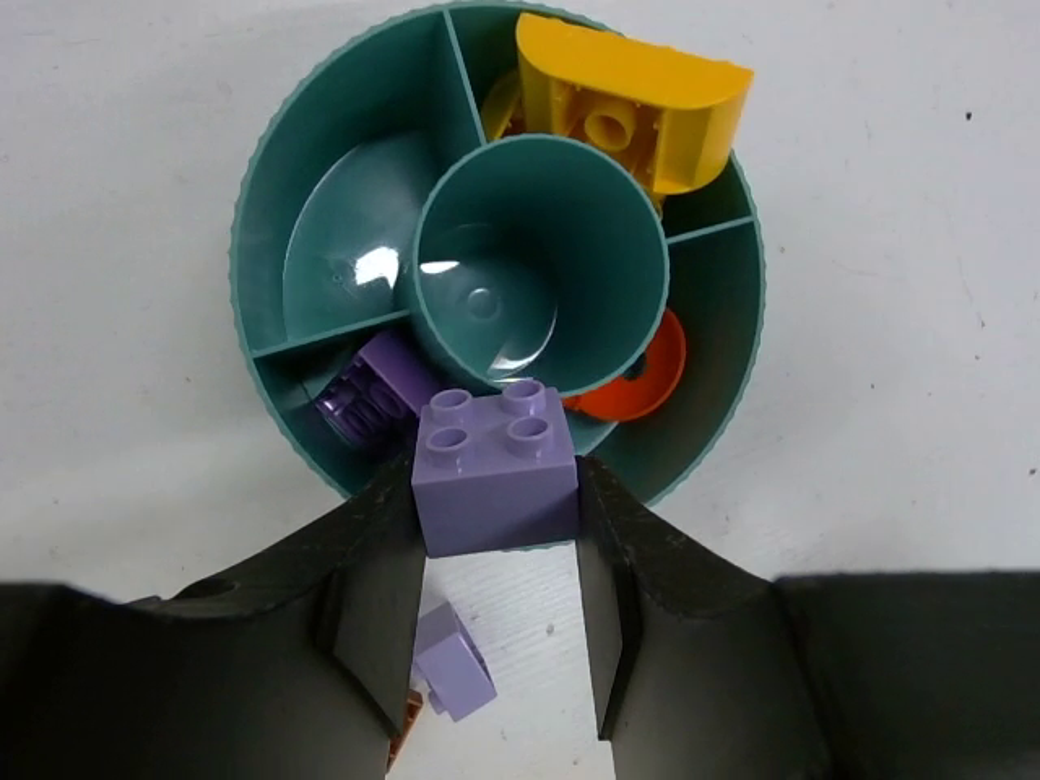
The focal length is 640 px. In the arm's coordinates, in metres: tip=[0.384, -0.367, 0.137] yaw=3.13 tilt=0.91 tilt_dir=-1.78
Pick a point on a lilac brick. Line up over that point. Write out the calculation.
Lilac brick: pixel (488, 441)
Spot straight below the gripper: (499, 468)
Error right in the image ≈ -0.005 m
Error up in the image ≈ 0.008 m
Image right, in the arm's axes = (cos(yaw), sin(yaw)) = (cos(3.13), sin(3.13)) = (-1.000, 0.012)
Image up, in the arm's axes = (-sin(yaw), cos(yaw)) = (-0.012, -1.000)
Move = error right × image right + error up × image up = -0.005 × (-1.000, 0.012) + 0.008 × (-0.012, -1.000) = (0.005, -0.008) m
New position = tip + move = (0.384, -0.367) + (0.005, -0.008) = (0.389, -0.375) m
Length of the move = √(0.005² + (-0.008)²) = 0.009 m
Already lined up (within 0.02 m)? 0.009 < 0.02, so yes
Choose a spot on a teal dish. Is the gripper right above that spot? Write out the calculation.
Teal dish: pixel (260, 212)
Spot straight below the gripper: (499, 468)
Error right in the image ≈ -0.058 m
Error up in the image ≈ 0.068 m
Image right, in the arm's axes = (cos(yaw), sin(yaw)) = (cos(3.13), sin(3.13)) = (-1.000, 0.012)
Image up, in the arm's axes = (-sin(yaw), cos(yaw)) = (-0.012, -1.000)
Move = error right × image right + error up × image up = -0.058 × (-1.000, 0.012) + 0.068 × (-0.012, -1.000) = (0.057, -0.069) m
New position = tip + move = (0.384, -0.367) + (0.057, -0.069) = (0.441, -0.436) m
Length of the move = √(0.057² + (-0.069)²) = 0.089 m
Lined up (within 0.02 m)? 0.089 ≥ 0.02, so no
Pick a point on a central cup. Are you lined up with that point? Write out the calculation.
Central cup: pixel (537, 260)
Spot straight below the gripper: (499, 468)
Error right in the image ≈ 0.030 m
Error up in the image ≈ 0.065 m
Image right, in the arm's axes = (cos(yaw), sin(yaw)) = (cos(3.13), sin(3.13)) = (-1.000, 0.012)
Image up, in the arm's axes = (-sin(yaw), cos(yaw)) = (-0.012, -1.000)
Move = error right × image right + error up × image up = 0.030 × (-1.000, 0.012) + 0.065 × (-0.012, -1.000) = (-0.031, -0.065) m
New position = tip + move = (0.384, -0.367) + (-0.031, -0.065) = (0.353, -0.432) m
Length of the move = √((-0.031)² + (-0.065)²) = 0.072 m
Lined up (within 0.02 m)? 0.072 ≥ 0.02, so no
